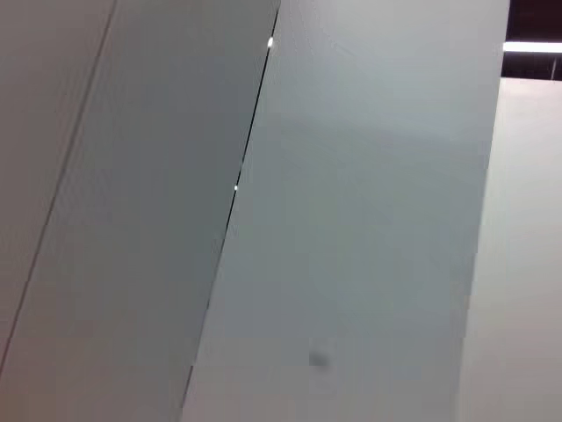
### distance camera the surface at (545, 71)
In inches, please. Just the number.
129.3

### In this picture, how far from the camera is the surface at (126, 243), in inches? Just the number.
25.0

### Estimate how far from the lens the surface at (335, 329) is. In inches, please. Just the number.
33.4

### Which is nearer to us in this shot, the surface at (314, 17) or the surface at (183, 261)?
surface at (183, 261)

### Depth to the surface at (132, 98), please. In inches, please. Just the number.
23.9

